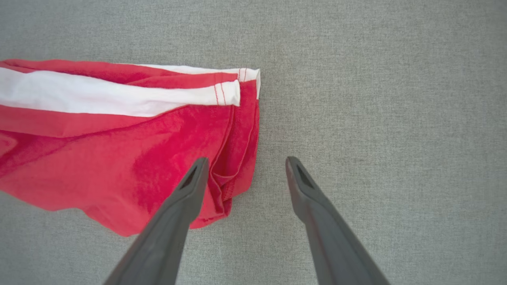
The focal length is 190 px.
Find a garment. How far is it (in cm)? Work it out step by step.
Location: (109, 125)
Edges: (123, 235), (130, 64)
Apparent size = sqrt((130 - 123)^2 + (235 - 64)^2) = 171 px
Physical size ≈ 13.5 cm
Distance from the camera = focal length * physical size / apparent size = 190 * 13.5 / 171 = 15.0 cm
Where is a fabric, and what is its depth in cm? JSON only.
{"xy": [382, 104], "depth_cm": 16.1}
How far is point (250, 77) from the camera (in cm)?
15.8
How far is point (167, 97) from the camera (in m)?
0.132
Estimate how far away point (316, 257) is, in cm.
6.6
